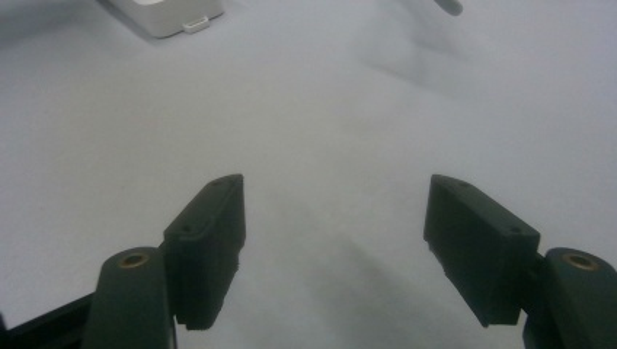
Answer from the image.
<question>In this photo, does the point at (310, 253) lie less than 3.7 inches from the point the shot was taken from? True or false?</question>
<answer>False.</answer>
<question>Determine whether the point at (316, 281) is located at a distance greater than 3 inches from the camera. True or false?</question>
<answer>True.</answer>
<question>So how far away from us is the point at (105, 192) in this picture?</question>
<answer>About 6.5 inches.</answer>
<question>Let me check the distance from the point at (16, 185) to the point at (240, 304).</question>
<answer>About 5.7 inches.</answer>
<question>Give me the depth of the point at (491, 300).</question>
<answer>About 2.8 inches.</answer>
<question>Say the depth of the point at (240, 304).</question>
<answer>About 5.1 inches.</answer>
